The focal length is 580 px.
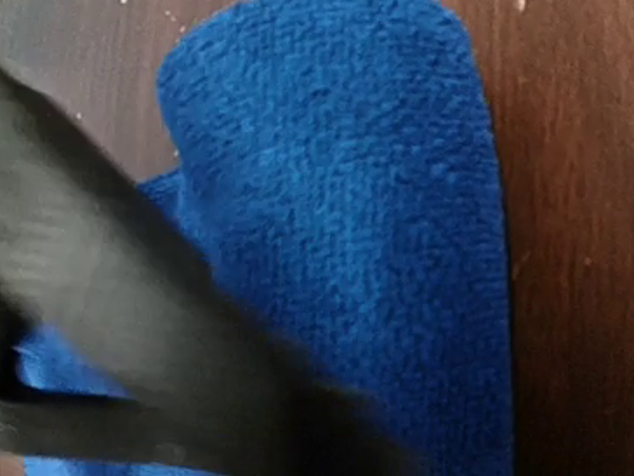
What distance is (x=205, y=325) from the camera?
38mm

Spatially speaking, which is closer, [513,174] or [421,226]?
[421,226]

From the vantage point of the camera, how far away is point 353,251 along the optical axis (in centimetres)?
6.3

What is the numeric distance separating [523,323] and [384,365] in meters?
0.037

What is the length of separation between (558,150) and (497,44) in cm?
2.3

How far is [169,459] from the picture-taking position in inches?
3.47

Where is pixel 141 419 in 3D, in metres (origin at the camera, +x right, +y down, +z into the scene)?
(-0.028, 0.028, 0.087)

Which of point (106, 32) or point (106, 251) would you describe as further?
point (106, 32)

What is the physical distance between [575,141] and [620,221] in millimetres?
15

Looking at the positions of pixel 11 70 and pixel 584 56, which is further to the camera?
pixel 11 70

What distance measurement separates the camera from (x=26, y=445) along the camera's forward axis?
0.281 feet

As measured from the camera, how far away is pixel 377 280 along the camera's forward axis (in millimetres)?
62

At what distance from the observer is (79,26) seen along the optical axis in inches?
9.33

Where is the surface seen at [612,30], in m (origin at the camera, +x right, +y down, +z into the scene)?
(0.046, -0.035, 0.082)

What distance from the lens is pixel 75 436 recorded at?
0.283ft

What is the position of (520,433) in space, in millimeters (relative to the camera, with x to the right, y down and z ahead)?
(33, 31, 87)

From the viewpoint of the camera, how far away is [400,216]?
0.063 meters

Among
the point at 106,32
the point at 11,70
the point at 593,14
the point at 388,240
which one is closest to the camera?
the point at 388,240

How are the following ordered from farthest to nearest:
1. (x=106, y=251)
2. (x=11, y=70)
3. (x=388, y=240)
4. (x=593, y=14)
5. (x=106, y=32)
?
(x=11, y=70)
(x=106, y=32)
(x=593, y=14)
(x=388, y=240)
(x=106, y=251)

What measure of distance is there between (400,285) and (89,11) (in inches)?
8.94

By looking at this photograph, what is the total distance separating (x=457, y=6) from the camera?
0.338ft

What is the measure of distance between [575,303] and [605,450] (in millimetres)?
23
